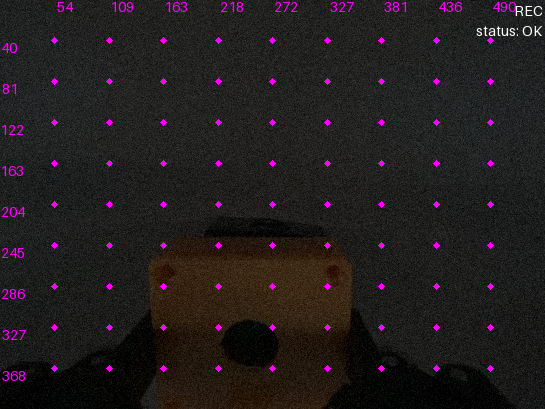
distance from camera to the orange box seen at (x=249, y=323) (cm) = 13
